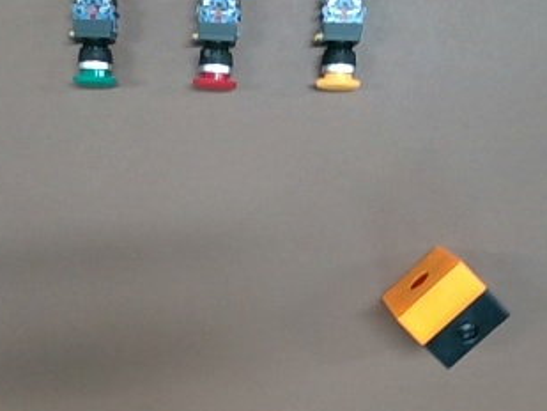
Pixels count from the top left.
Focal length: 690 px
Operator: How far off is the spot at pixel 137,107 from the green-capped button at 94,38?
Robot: 2.8 inches
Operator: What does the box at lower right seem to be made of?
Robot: It seems to be made of hard plastic.
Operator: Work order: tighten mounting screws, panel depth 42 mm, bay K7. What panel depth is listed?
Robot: The listed panel depth is 42 mm.
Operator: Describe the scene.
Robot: Three push buttons with green, red and yellow caps lie in a row along the top of a plain grey-brown surface. At the lower right is a yellow-orange and black box with a round hole in it, turned at an angle. The rest of the surface is empty.
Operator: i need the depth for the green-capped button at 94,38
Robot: 23.2 inches
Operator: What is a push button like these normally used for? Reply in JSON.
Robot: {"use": "pressing by hand to operate or stop a machine or circuit"}
